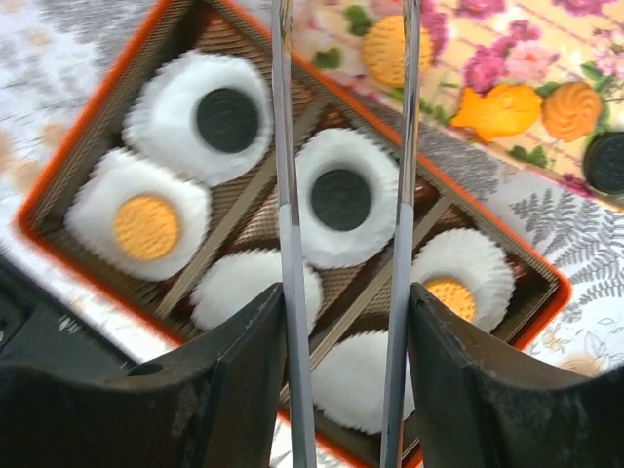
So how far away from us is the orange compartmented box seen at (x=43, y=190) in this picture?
11.1in
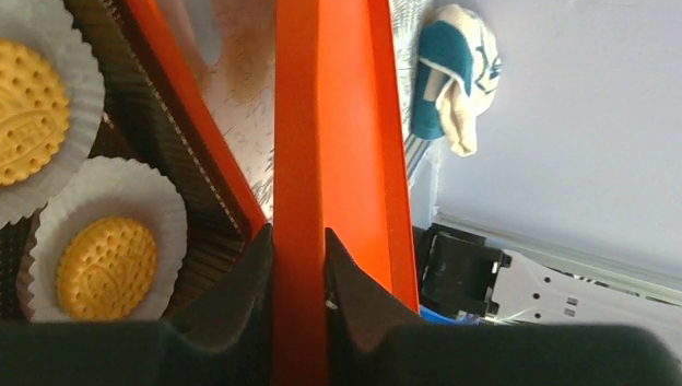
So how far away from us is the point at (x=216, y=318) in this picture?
3.1in
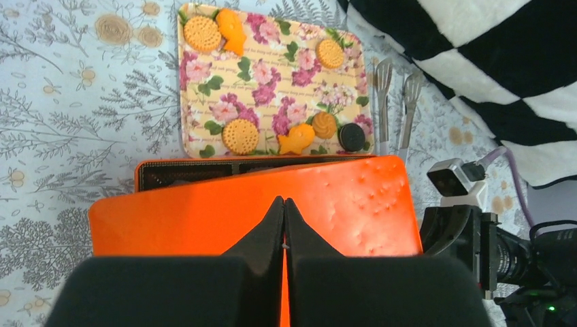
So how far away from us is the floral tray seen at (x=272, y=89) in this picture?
16.9in
